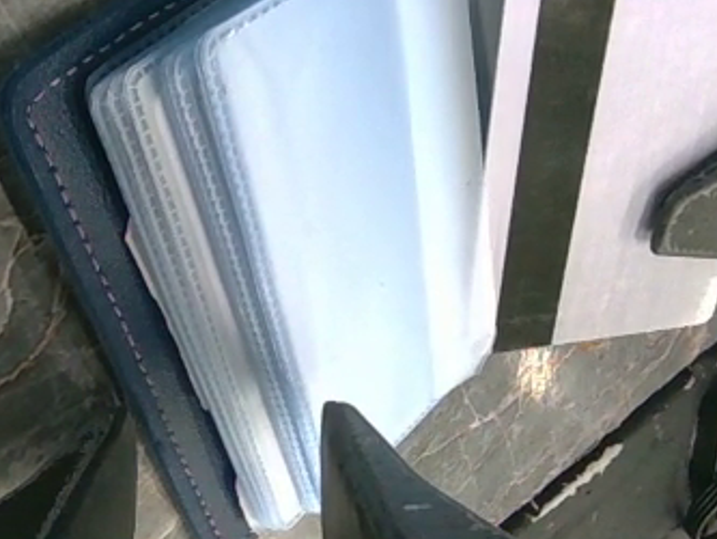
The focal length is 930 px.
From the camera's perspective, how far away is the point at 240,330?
0.474 feet

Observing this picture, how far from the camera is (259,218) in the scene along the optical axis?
0.441 feet

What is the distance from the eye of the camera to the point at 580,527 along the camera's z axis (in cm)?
29.9

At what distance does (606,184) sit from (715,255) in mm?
27

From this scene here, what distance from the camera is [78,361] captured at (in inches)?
5.42

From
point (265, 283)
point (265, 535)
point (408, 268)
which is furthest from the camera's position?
point (265, 535)

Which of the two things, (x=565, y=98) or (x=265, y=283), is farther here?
(x=565, y=98)

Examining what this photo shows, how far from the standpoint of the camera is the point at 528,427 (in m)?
0.253

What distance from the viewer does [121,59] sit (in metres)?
0.121

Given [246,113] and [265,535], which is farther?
[265,535]

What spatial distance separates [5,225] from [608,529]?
25.1 cm

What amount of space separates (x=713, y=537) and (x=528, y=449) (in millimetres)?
154

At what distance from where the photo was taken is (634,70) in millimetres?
165

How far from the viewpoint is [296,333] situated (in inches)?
5.84

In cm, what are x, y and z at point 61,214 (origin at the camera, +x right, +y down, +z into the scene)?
(-4.1, -0.7, 12.3)

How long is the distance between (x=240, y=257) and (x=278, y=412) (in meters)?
0.033

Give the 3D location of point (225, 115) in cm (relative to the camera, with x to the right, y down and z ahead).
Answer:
(-1.8, -2.0, 12.4)

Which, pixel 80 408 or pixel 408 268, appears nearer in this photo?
pixel 80 408

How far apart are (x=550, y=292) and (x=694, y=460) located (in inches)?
7.57

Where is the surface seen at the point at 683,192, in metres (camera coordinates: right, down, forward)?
(0.057, -0.013, 0.177)

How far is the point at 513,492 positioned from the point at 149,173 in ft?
0.552

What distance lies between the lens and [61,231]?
12.4 centimetres

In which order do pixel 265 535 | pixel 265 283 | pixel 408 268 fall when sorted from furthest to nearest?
1. pixel 265 535
2. pixel 408 268
3. pixel 265 283
